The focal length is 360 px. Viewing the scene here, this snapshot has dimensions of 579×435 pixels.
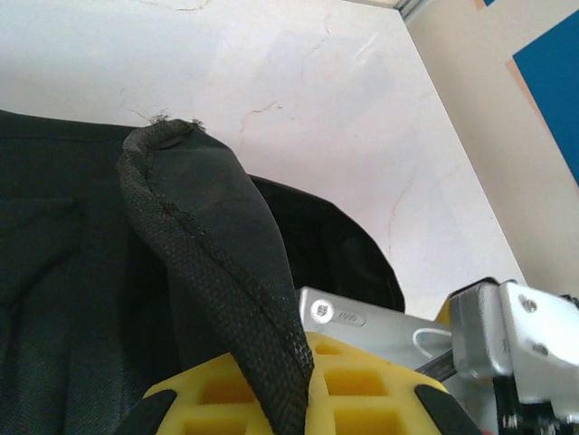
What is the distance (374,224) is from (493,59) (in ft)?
1.50

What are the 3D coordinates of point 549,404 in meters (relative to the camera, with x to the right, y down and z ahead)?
(0.115, 0.084, 0.157)

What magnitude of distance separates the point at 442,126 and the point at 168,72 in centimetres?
52.9

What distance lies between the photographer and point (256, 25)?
54.2 centimetres

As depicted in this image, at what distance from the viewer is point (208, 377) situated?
6.8 cm

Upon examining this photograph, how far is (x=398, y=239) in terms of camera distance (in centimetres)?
54.2

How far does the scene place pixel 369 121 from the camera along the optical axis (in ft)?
1.96

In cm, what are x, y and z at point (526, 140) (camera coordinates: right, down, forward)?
(45.2, -14.5, 67.6)

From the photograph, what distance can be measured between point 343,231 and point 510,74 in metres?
0.56

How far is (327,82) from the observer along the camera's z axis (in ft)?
1.90

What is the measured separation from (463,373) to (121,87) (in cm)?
42.6

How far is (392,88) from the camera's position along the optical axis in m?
0.66

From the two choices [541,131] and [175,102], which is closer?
[175,102]

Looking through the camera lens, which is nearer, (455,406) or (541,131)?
(455,406)

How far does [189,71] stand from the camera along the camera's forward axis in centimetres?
45.6

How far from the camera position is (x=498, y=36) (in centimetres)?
68.1

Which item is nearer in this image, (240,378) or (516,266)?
(240,378)

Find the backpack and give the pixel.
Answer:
(63,271)
